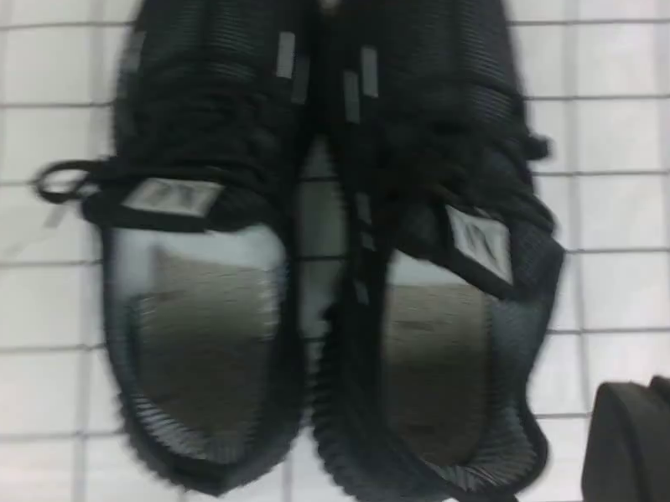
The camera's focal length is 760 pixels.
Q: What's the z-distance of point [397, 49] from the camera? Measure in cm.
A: Roughly 32.0 cm.
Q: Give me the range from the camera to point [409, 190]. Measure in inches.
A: It's 10.9 in away.
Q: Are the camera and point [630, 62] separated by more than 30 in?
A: no
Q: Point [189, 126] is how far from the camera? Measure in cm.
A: I'd say 29.2 cm.
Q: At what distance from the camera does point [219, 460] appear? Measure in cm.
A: 25.9 cm, roughly.
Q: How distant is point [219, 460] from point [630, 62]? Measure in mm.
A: 283 mm
